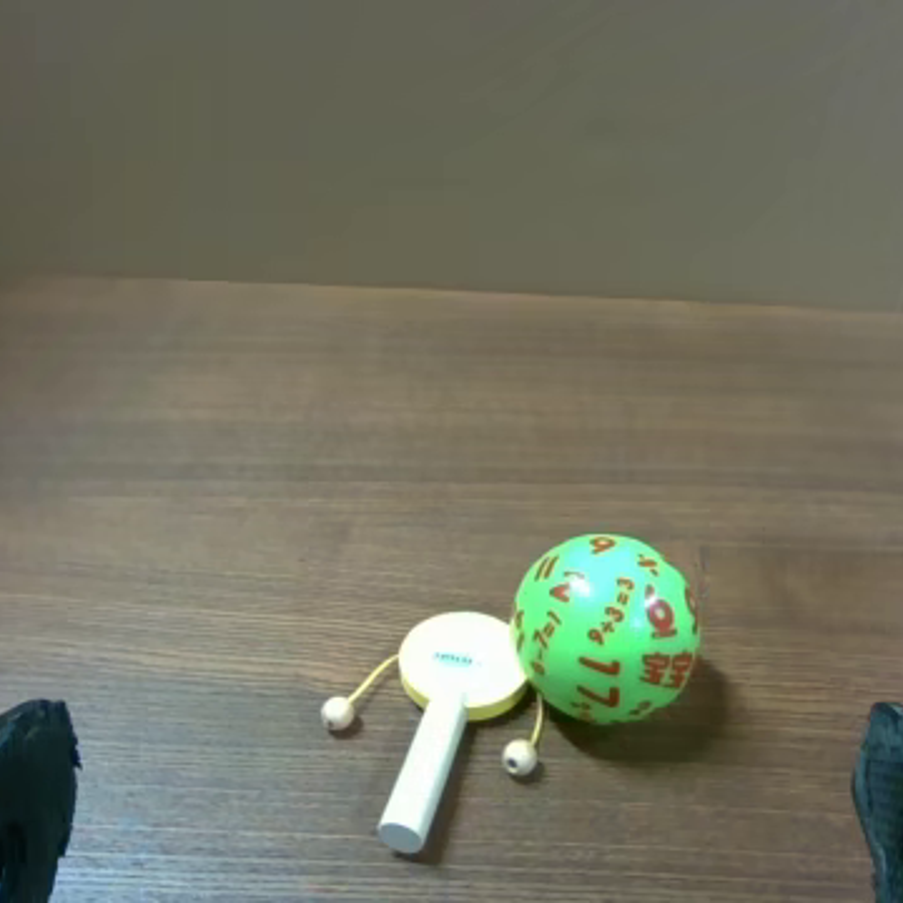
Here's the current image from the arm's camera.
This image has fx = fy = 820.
(1) The green ball @ column 605, row 610 sits on which side of the fingers, left or right? Answer in a sentence.
Solution: To center on the green ball @ column 605, row 610, the arm must translate right.
(2) Compute the distance along the gripper's forward axis from the finger tips to the green ball @ column 605, row 610. Report lengths in metres. Roughly is fine. Answer in a sentence.
Solution: The along-axis distance from the fingertips to the green ball @ column 605, row 610 works out to 0.14 metres.
